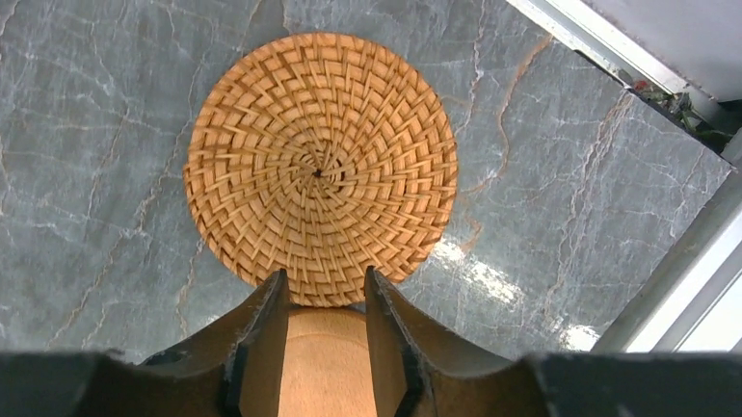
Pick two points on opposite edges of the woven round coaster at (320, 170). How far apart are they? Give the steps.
Real size ≈ 10.6 cm
Opposite edges: (199, 115), (447, 220)
Size in the image = √((447 - 199)² + (220 - 115)²) = 269 px
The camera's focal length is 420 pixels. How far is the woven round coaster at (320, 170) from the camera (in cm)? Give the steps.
Depth = focal length · real size / size in the image = 420 · 10.6 / 269 = 16.6 cm
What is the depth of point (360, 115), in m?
0.16
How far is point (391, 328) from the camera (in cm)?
9.2
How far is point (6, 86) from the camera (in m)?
0.16
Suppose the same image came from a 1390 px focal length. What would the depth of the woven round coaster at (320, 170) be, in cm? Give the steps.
Depth = focal length · real size / size in the image = 1390 · 10.6 / 269 = 54.8 cm
